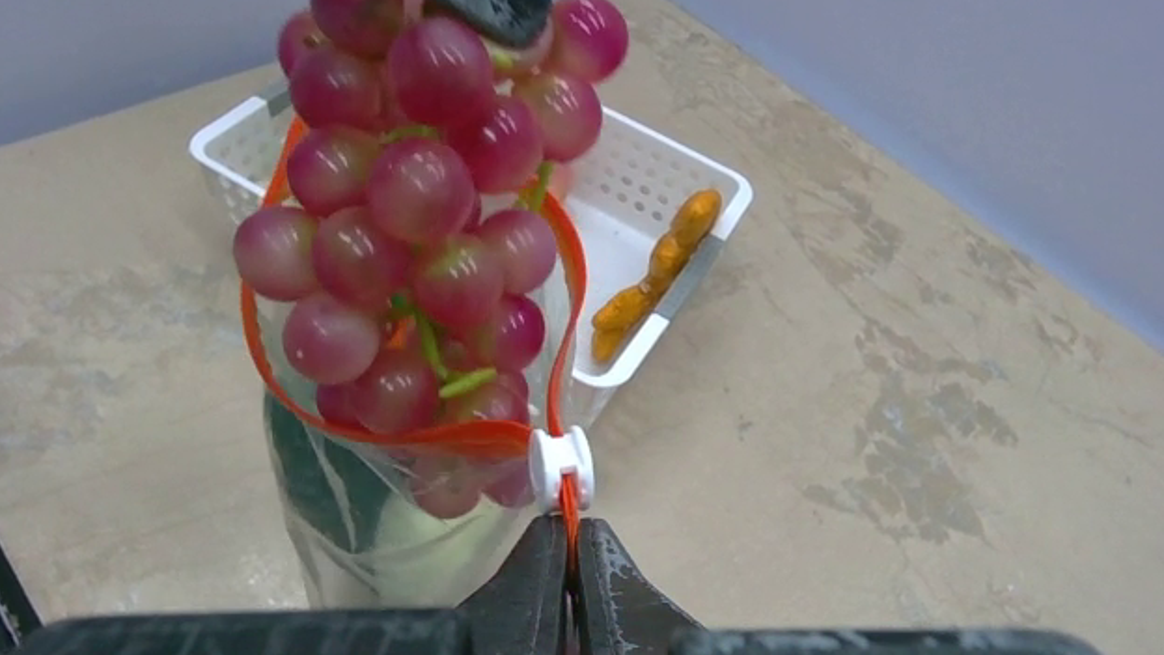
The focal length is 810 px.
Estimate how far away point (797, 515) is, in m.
0.49
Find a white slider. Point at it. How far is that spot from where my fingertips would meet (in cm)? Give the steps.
Where the fingertips would meet: pixel (572, 532), depth ≈ 14.6 cm
White slider: pixel (556, 454), depth ≈ 14.7 cm
Ahead = object depth − fingertip depth = 14.7 − 14.6 = 0.1 cm
Right of the fingertips ≈ -0.3 cm
Down from the fingertips ≈ -1.4 cm
Total distance = √(ahead² + right² + down²) = √(0.1² + (-0.3)² + (-1.4)²) = 1.4 cm
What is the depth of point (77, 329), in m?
0.48
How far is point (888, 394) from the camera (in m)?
0.56
